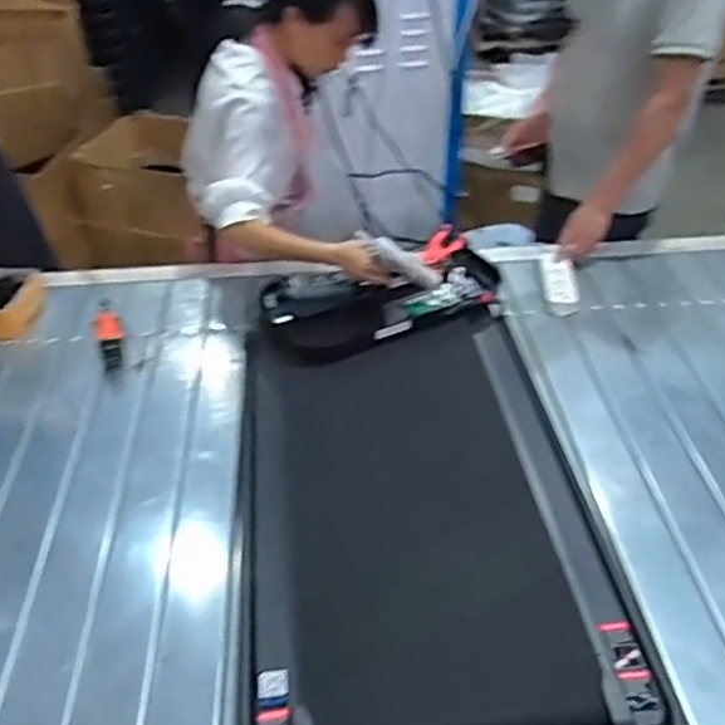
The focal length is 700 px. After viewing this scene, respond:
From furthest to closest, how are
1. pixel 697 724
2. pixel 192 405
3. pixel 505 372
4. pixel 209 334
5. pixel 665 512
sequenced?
pixel 209 334, pixel 192 405, pixel 505 372, pixel 665 512, pixel 697 724

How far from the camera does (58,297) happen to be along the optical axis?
175.2 centimetres

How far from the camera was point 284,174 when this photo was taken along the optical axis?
1.680 metres

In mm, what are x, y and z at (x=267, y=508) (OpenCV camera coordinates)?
(-156, 239, 1110)

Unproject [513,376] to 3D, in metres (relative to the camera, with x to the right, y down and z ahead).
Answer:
(0.283, 0.030, 1.322)

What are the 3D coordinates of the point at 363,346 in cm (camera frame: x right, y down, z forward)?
(0.1, -2.9, 141.4)

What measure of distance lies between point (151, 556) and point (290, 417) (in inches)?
13.61

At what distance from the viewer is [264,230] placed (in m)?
1.508

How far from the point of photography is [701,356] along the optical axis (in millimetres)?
1524

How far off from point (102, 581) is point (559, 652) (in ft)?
2.376

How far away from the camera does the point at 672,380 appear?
57.48 inches

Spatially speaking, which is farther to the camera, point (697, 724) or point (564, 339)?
point (564, 339)

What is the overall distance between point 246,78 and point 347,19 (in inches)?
8.95

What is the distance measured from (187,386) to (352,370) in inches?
15.58

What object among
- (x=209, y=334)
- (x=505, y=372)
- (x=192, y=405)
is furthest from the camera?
(x=209, y=334)

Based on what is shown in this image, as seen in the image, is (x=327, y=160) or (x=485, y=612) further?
(x=327, y=160)

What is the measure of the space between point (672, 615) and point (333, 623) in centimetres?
50.1

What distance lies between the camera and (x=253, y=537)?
106.7cm

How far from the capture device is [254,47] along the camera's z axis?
148.2 centimetres

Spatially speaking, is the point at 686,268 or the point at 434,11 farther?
the point at 434,11

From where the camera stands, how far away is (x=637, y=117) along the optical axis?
1786mm

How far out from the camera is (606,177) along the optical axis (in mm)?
1784

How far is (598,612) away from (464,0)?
1.890 metres
